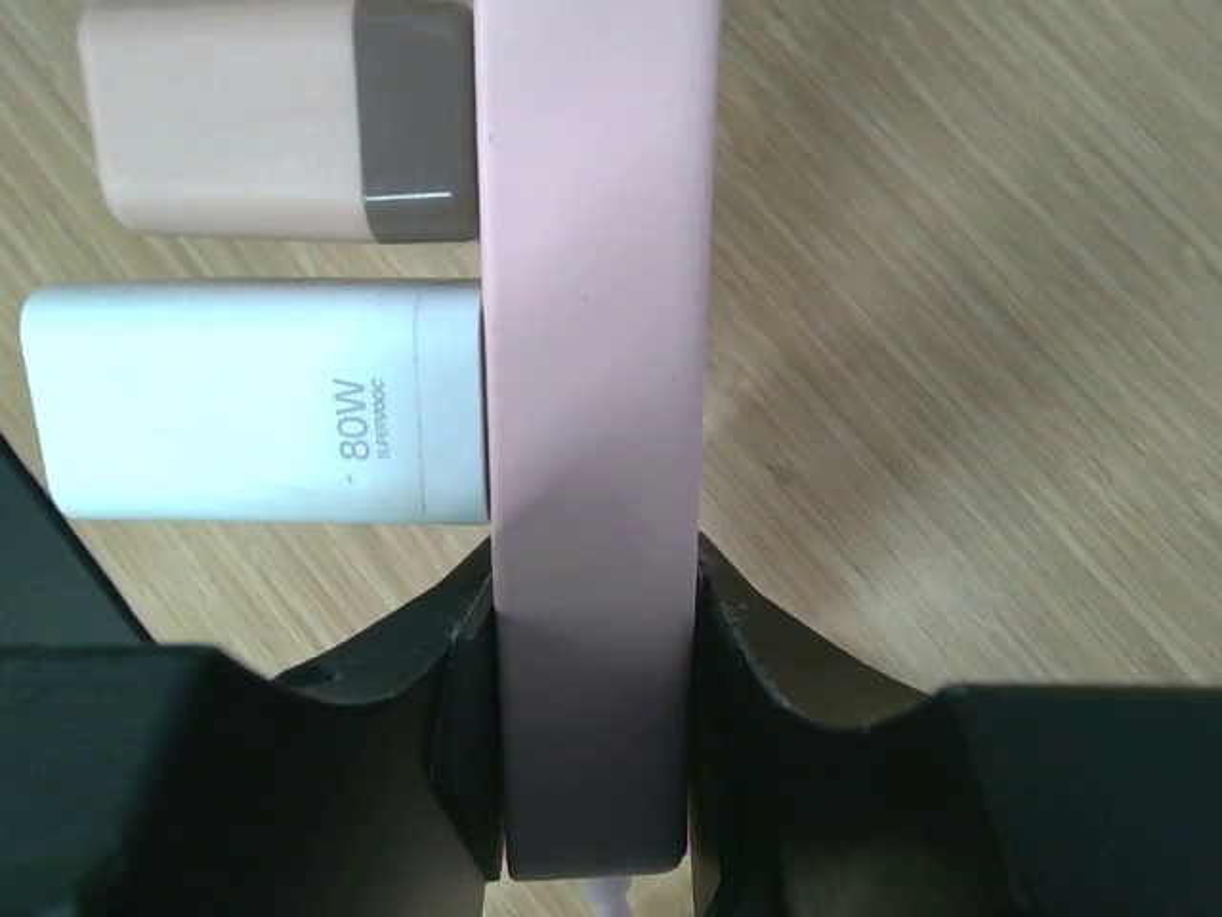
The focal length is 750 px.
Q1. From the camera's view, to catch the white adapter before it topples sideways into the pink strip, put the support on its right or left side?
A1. right

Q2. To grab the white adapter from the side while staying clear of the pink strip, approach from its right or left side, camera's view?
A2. left

